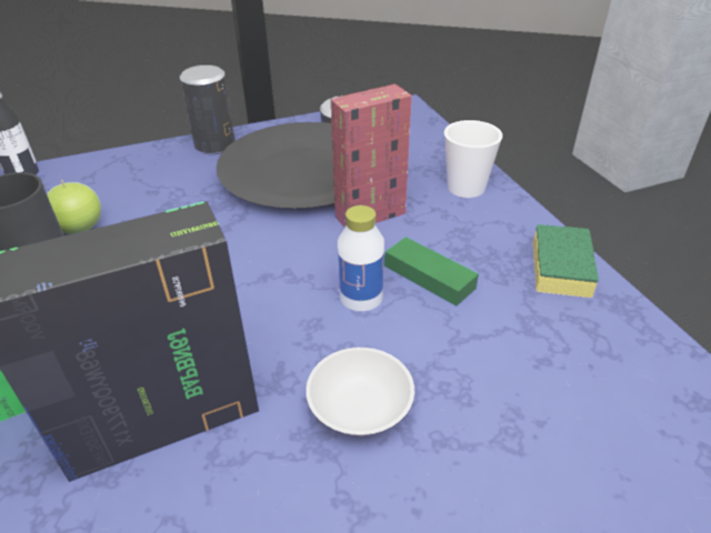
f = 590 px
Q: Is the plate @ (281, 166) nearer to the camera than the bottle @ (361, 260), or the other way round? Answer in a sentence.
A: Of the bottle @ (361, 260) and the plate @ (281, 166), the shallower in depth is the bottle.
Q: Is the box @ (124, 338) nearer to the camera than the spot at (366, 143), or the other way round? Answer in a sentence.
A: Of the spot at (366, 143) and the box @ (124, 338), the shallower in depth is the box @ (124, 338).
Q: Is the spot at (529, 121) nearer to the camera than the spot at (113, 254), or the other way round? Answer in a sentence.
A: Of the spot at (113, 254) and the spot at (529, 121), the shallower in depth is the spot at (113, 254).
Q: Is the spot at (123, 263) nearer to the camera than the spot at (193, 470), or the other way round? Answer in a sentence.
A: Of the spot at (193, 470) and the spot at (123, 263), the shallower in depth is the spot at (123, 263).
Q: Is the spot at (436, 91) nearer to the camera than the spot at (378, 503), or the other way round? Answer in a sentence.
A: Of the spot at (378, 503) and the spot at (436, 91), the shallower in depth is the spot at (378, 503).
